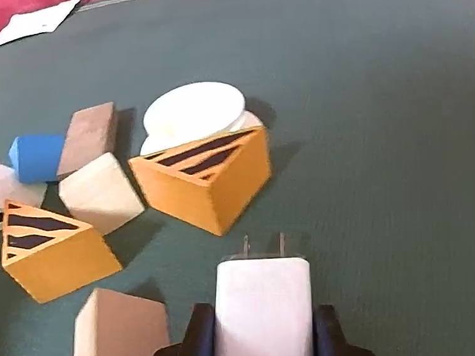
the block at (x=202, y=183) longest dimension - 5.6 centimeters
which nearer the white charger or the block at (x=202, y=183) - The white charger
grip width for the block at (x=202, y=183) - 3.9 centimeters
